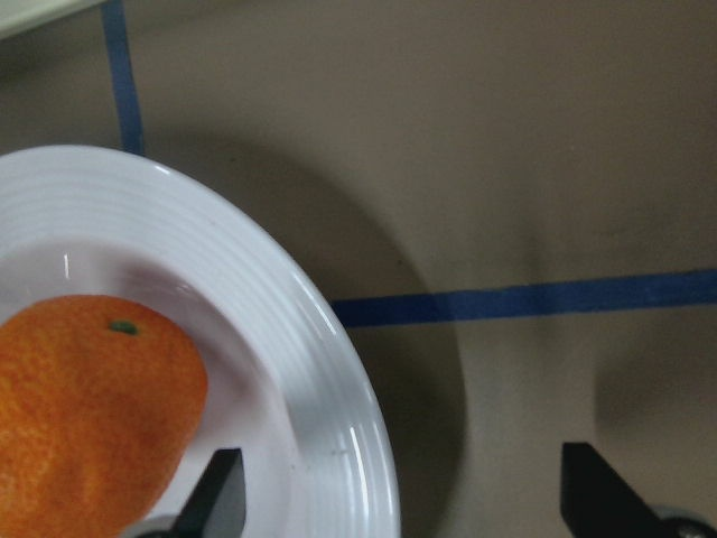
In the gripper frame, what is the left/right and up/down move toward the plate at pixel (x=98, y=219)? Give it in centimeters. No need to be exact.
Move the gripper 10 cm left and 7 cm up.
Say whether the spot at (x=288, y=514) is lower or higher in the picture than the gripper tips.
In the picture, the spot at (x=288, y=514) appears lower than the gripper tips.
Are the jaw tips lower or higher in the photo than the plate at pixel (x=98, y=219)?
The jaw tips are lower in the photo.
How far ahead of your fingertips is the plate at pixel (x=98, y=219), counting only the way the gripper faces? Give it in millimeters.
20 mm ahead.
